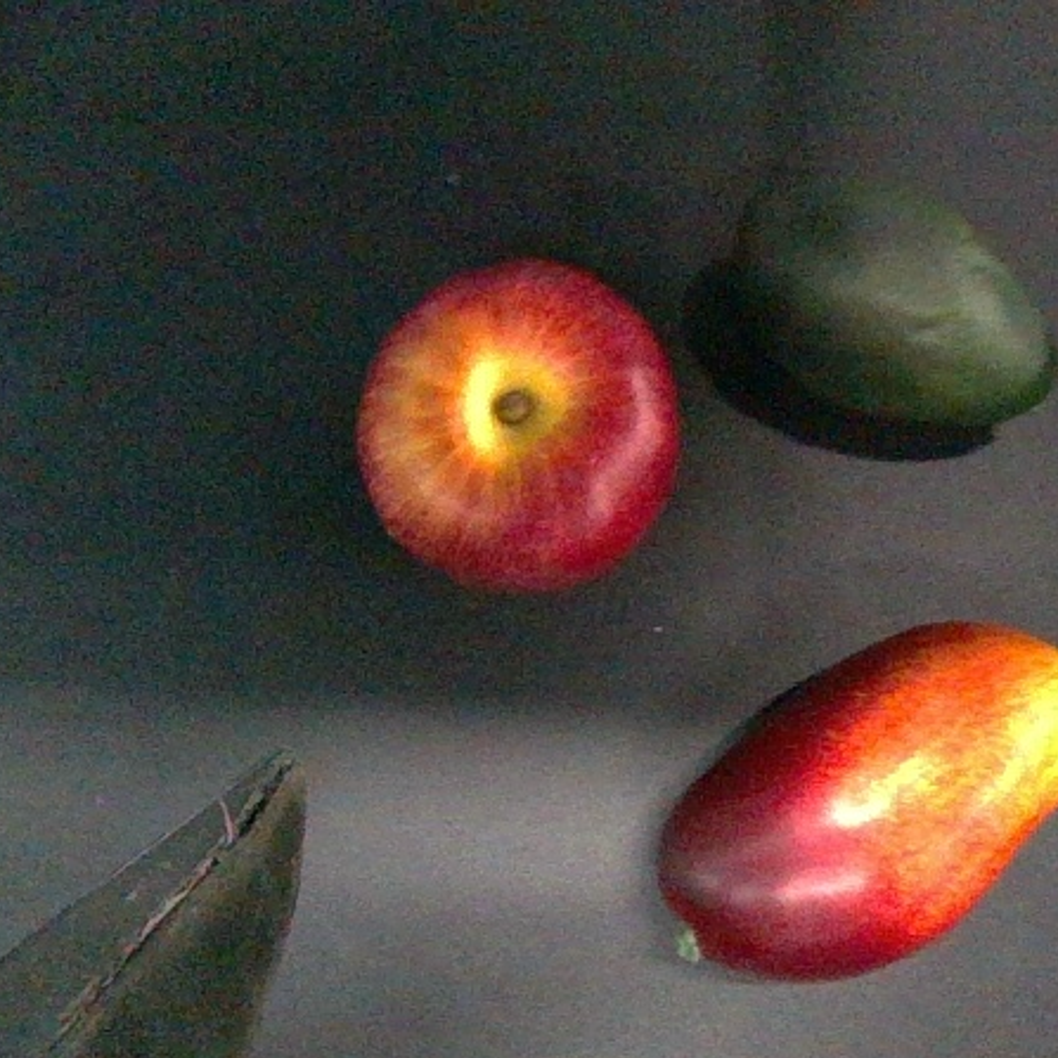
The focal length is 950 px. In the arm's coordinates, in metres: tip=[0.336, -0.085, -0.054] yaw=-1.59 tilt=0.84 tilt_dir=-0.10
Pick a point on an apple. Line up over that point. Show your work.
Apple: at (519, 422)
Where the gripper would land: (578, 846)
Error right in the image ≈ -0.022 m
Error up in the image ≈ 0.085 m
Image right, in the arm's axes = (cos(yaw), sin(yaw)) = (cos(-1.59), sin(-1.59)) = (-0.019, -1.000)
Image up, in the arm's axes = (-sin(yaw), cos(yaw)) = (1.000, -0.019)
Move = error right · image right + error up · image up = -0.022 · (-0.019, -1.000) + 0.085 · (1.000, -0.019) = (0.085, 0.020) m
Target = tip + move = (0.336, -0.085) + (0.085, 0.020) = (0.421, -0.065) m
Length of the move = √(0.085² + 0.020²) = 0.087 m
Lined up already (within 0.02 m)? 0.087 ≥ 0.02, so no
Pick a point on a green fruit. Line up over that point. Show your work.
Green fruit: at (895, 304)
Where the gripper would land: (578, 846)
Error right in the image ≈ 0.071 m
Error up in the image ≈ 0.131 m
Image right, in the arm's axes = (cos(yaw), sin(yaw)) = (cos(-1.59), sin(-1.59)) = (-0.019, -1.000)
Image up, in the arm's axes = (-sin(yaw), cos(yaw)) = (1.000, -0.019)
Move = error right · image right + error up · image up = 0.071 · (-0.019, -1.000) + 0.131 · (1.000, -0.019) = (0.130, -0.073) m
Target = tip + move = (0.336, -0.085) + (0.130, -0.073) = (0.466, -0.158) m
Length of the move = √(0.130² + (-0.073)²) = 0.149 m
Lined up already (within 0.02 m)? 0.149 ≥ 0.02, so no
